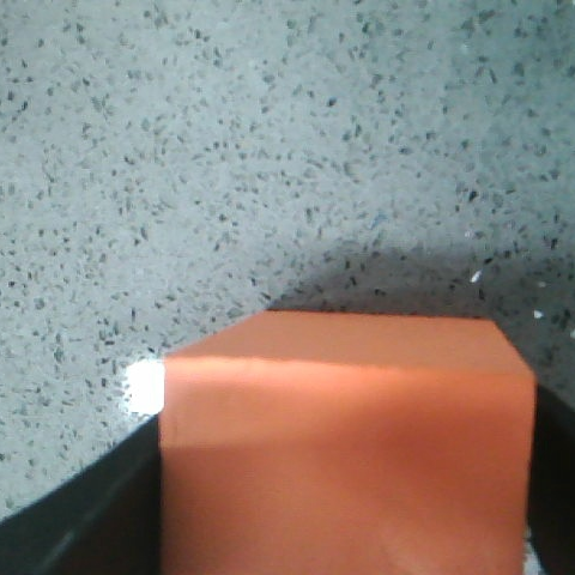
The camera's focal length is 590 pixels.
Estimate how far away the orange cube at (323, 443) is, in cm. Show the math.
Real span ≈ 5.8 cm
Edges: (161, 443), (530, 443)
Apparent span = 530 - 161 = 369 px
Distance = focal length · real span / apparent span = 590 · 5.8 / 369 = 9.3 cm
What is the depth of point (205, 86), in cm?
15.4
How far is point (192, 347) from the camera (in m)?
0.100
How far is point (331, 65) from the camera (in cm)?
15.0
